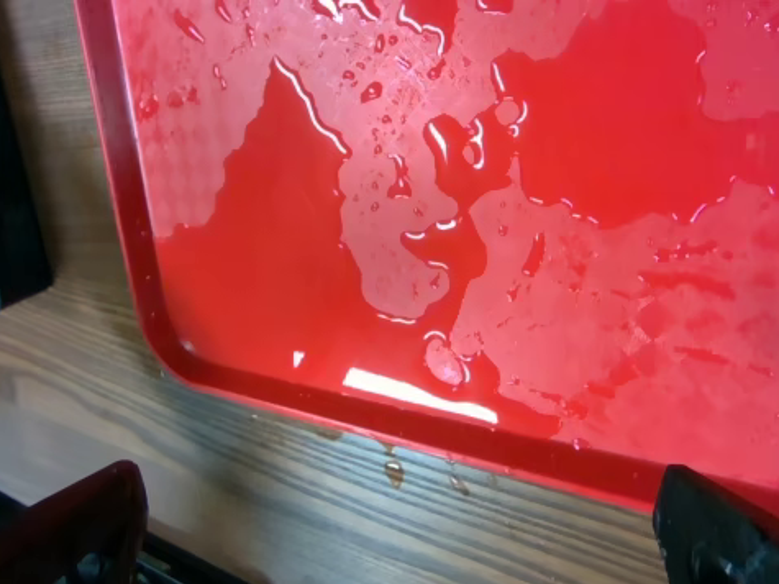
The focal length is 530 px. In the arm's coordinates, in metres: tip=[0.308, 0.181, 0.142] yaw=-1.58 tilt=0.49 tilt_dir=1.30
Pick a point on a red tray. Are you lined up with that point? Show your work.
Red tray: at (527, 240)
Going straight down, the gripper lands at: (569, 281)
Error right in the image ≈ -0.018 m
Error up in the image ≈ 0.016 m
Image right, in the arm's axes = (cos(yaw), sin(yaw)) = (cos(-1.58), sin(-1.58)) = (-0.009, -1.000)
Image up, in the arm's axes = (-sin(yaw), cos(yaw)) = (1.000, -0.009)
Move = error right × image right + error up × image up = -0.018 × (-0.009, -1.000) + 0.016 × (1.000, -0.009) = (0.016, 0.018) m
Goal = tip + move = (0.308, 0.181) + (0.016, 0.018) = (0.324, 0.199) m
Distance to move = √(0.016² + 0.018²) = 0.024 m
Lined up (within 0.02 m)? 0.024 ≥ 0.02, so no
